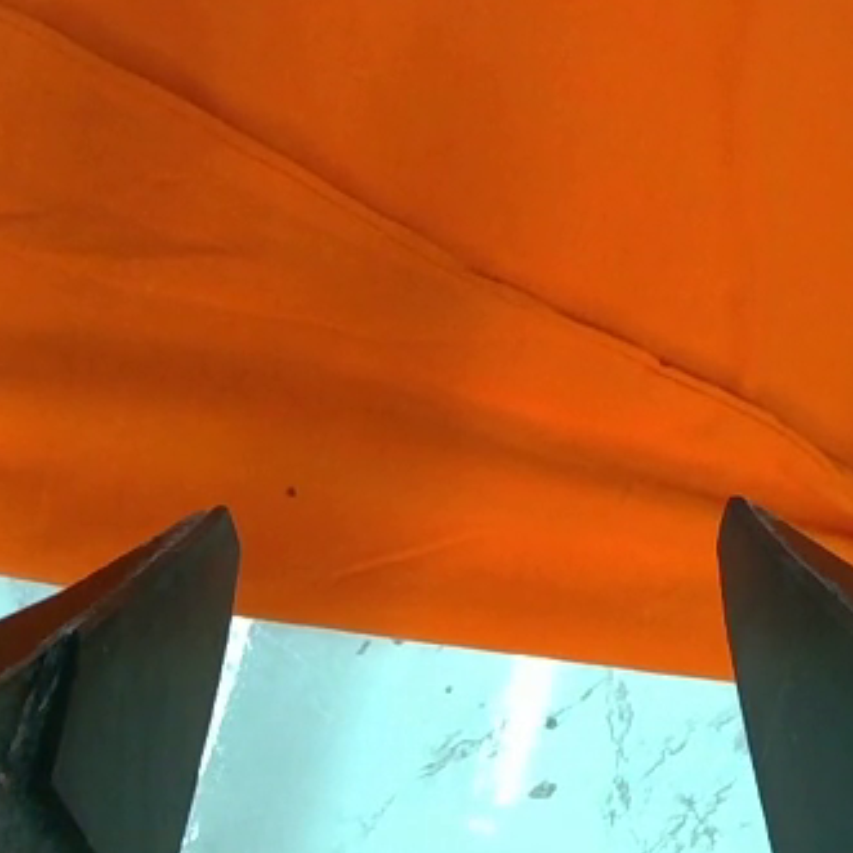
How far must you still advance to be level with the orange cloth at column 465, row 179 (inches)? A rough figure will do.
That'd be 6in.
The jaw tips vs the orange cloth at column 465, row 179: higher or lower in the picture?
The jaw tips are lower in the picture.
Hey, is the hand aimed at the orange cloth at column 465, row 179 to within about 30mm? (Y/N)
N
